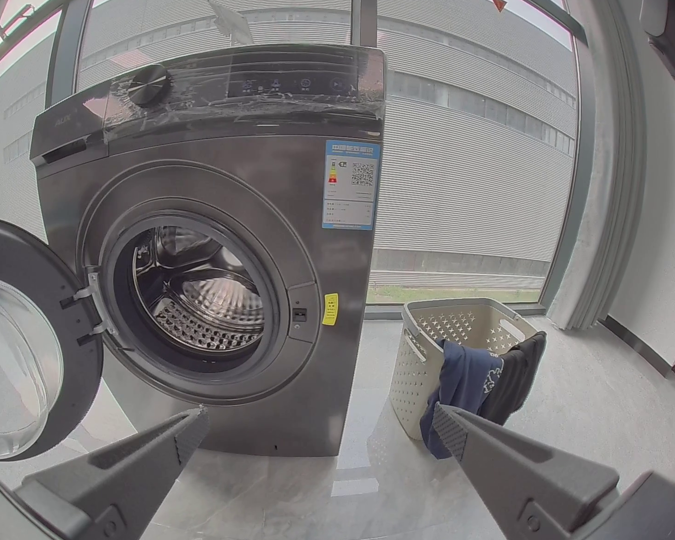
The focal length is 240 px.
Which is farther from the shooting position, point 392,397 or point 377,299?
point 377,299

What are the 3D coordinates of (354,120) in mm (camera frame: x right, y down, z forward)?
(23, -177, 262)

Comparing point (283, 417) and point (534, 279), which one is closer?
point (283, 417)

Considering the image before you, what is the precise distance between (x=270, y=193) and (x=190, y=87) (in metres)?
0.171

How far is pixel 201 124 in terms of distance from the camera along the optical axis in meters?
0.240

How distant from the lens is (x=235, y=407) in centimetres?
42.0

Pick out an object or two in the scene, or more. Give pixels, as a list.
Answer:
- drum (197,295)

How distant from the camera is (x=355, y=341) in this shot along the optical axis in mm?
382

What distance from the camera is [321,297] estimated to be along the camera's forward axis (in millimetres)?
346

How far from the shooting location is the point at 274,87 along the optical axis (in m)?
0.234

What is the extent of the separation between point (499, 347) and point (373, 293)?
2.264 ft

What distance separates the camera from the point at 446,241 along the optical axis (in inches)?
47.93

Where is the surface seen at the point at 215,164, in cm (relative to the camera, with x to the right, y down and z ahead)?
(-14.8, -13.4, 26.4)

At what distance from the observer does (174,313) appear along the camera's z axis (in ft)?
1.533

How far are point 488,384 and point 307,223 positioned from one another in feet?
1.706

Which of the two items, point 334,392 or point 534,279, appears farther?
point 534,279

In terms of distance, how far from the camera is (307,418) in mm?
448

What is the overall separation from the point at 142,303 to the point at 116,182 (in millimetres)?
264
